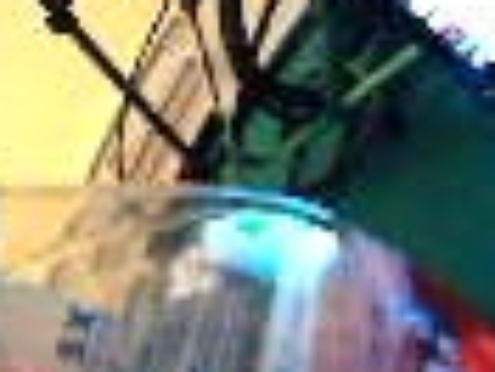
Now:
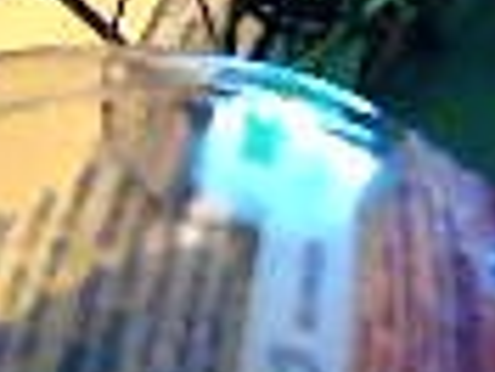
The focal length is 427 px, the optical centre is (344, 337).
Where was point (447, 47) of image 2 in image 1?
[407, 128]
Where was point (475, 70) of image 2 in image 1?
[425, 155]
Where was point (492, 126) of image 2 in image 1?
[432, 203]
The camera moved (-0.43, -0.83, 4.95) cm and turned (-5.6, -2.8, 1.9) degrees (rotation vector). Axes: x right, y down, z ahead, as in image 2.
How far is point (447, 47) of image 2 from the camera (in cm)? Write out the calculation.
Same point in image 1: (407, 128)
Lens distortion: too large to triangulate
Estimated depth ≈ 17.8 cm
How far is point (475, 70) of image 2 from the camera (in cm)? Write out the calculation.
Same point in image 1: (425, 155)
Lens distortion: too large to triangulate
Estimated depth ≈ 15.6 cm
